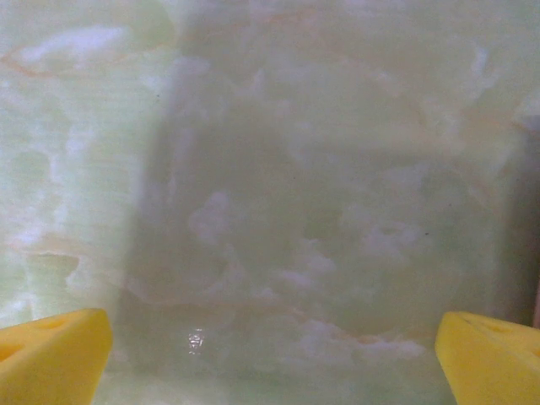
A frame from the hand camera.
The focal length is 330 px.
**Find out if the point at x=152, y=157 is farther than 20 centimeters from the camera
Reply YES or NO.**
NO

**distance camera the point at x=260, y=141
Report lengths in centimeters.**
The camera is 9 centimeters from the point at x=260, y=141.

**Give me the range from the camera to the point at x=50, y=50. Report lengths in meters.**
Depth: 0.09 meters.

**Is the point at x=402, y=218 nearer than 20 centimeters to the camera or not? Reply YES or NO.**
YES

